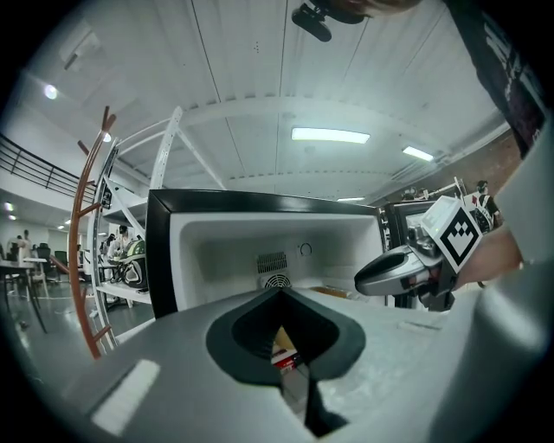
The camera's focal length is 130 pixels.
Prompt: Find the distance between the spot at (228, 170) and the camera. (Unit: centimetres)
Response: Around 273.6 centimetres

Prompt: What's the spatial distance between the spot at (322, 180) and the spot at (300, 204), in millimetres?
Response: Around 3835 millimetres

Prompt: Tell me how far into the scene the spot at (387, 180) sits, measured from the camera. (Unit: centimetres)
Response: Around 365.7 centimetres

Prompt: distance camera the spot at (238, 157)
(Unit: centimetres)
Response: Around 232.3 centimetres

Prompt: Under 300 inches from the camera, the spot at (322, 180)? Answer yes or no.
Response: Yes

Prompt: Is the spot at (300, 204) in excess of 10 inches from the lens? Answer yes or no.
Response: No

